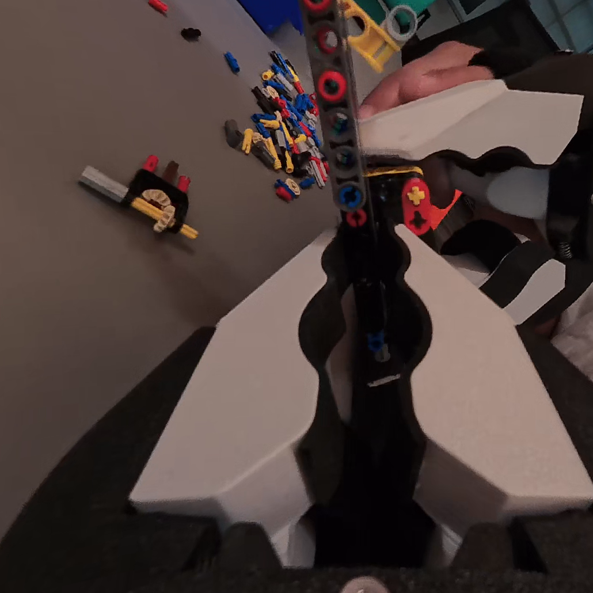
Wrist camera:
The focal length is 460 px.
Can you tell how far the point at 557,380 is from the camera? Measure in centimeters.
~7.7 centimeters

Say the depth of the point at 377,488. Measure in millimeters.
~213 millimeters

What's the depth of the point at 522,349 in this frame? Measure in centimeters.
~8.4 centimeters

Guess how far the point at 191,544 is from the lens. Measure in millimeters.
~63 millimeters

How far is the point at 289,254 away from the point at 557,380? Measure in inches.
~8.4 inches

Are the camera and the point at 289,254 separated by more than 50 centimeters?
no

